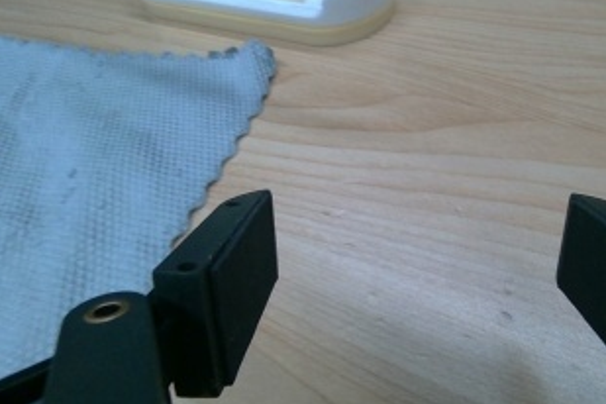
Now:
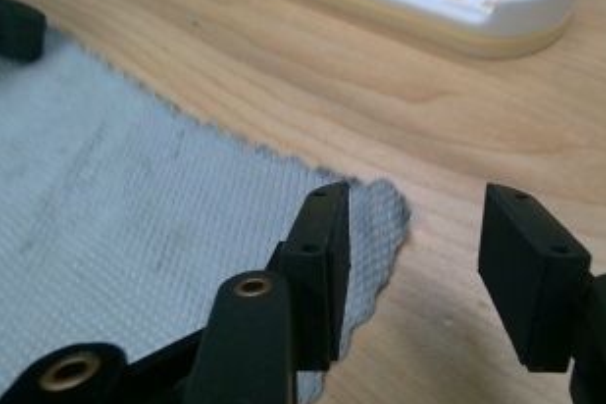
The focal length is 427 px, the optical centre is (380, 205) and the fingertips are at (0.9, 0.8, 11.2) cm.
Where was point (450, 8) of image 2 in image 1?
[293, 9]
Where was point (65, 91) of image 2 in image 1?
out of view
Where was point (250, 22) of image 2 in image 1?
[131, 45]
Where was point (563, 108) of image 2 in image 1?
[389, 71]
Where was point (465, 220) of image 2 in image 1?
[317, 159]
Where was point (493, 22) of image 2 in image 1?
[325, 13]
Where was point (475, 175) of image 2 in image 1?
[320, 127]
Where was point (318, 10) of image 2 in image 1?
[191, 29]
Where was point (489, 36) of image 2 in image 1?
[326, 26]
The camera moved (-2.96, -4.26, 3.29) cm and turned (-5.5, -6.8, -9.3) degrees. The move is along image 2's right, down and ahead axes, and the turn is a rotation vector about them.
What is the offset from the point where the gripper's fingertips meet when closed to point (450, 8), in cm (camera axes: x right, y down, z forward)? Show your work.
Match in image 1: (293, 9)
Lens distortion: small
Without the rotation = (293, 9) rotated by (5.5, 6.8, 9.3) degrees = (379, -48)
Disparity in x = 379 - 450 = -71 px
Pixels from centre = 379 - 380 = -1 px
Depth = (focal length * move right - pixels from centre * move ahead) / disparity = (427 * (-2.96) - (-1) * 3.29) / (-71) = (-1263.92 - (-3.29)) / (-71) = -1260.63 / (-71) = 17.8 cm
Right of the camera = (x - centre x) * depth / focal length = (450 - 380) * 17.8 / 427 = 2.9 cm
Down from the camera = (y - centre y) * depth / focal length = (8 - 205) * 17.8 / 427 = -8.2 cm
Offset = (right, down, depth) - fingertips = (2.9, -8.2, 17.8) - (0.9, 0.8, 11.2) = (2.0, -9.0, 6.6) cm
Between the fingers? no
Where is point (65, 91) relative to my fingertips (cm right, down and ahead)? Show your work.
Match in image 1: out of view, so can't triangulate
Depth by eye ≈ 19.5 cm
Right of the camera ≈ -14.6 cm
Down from the camera ≈ -5.3 cm
Offset = (right, down, depth) - fingertips = (-14.6, -5.3, 19.5) - (0.9, 0.8, 11.2) = (-15.5, -6.1, 8.3) cm
Between the fingers? no
